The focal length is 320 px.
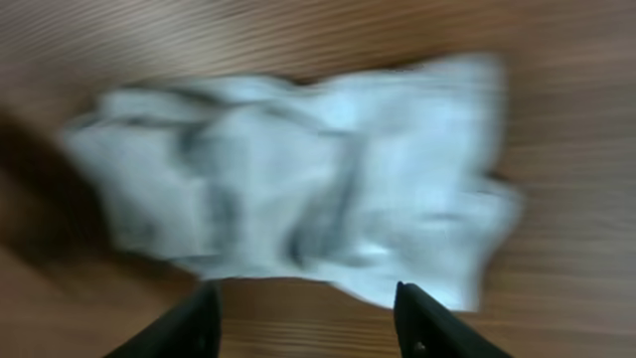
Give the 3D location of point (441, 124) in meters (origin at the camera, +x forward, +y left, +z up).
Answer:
(0.129, -0.051, 0.021)

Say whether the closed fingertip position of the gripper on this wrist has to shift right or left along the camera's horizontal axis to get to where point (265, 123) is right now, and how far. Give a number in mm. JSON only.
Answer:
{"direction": "left", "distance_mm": 22}

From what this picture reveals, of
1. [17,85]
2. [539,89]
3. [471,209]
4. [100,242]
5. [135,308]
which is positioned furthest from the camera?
[135,308]

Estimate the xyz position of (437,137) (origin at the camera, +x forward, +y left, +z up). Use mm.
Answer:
(131, -50, 16)

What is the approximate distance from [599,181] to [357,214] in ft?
0.323

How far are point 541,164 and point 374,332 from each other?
0.429ft

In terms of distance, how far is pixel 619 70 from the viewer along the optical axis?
0.364ft

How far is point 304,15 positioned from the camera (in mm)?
131

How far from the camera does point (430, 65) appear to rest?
0.126 m

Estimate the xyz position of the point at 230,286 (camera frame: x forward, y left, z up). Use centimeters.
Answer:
(21.1, 5.6, -7.2)

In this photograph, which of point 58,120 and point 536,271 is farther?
point 58,120

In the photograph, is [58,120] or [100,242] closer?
[58,120]

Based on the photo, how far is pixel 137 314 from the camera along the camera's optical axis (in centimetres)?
25.6

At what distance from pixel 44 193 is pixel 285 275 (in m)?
0.182

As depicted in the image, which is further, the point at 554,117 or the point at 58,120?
the point at 58,120

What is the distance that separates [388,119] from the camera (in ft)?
0.433

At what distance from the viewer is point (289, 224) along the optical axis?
16.3 cm

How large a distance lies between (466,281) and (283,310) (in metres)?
0.112

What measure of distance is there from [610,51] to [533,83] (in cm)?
2.3

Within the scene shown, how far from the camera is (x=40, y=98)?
0.188 metres

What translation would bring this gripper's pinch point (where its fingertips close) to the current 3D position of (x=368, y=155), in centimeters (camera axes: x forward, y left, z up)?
(4.5, -2.3, 4.5)

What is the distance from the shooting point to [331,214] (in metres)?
0.156

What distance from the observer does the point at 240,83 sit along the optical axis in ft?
0.488

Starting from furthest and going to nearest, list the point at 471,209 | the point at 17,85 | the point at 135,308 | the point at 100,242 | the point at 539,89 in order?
the point at 135,308
the point at 100,242
the point at 17,85
the point at 471,209
the point at 539,89

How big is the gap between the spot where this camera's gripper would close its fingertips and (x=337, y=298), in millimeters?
103

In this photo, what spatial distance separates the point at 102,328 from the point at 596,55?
374 millimetres

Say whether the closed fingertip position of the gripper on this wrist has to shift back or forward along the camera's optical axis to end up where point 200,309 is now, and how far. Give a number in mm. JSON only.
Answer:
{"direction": "back", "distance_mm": 18}
